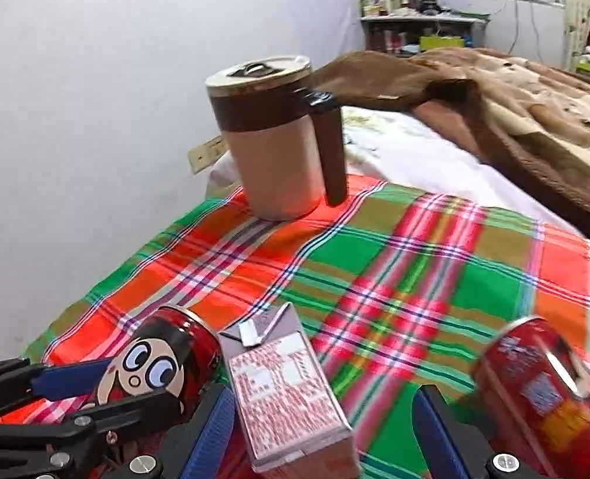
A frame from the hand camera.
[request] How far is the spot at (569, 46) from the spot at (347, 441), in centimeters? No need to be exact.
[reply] Approximately 256 centimeters.
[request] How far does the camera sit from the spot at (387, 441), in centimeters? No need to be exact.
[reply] The camera is 15 centimeters from the spot at (387, 441).
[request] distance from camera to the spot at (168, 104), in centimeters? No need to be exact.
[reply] Close to 117 centimeters.
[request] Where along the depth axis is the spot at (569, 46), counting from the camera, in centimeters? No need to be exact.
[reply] I'd say 153 centimeters.
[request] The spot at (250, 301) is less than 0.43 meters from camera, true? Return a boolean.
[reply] True
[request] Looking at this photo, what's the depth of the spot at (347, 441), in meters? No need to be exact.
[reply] Estimated at 0.11 meters.
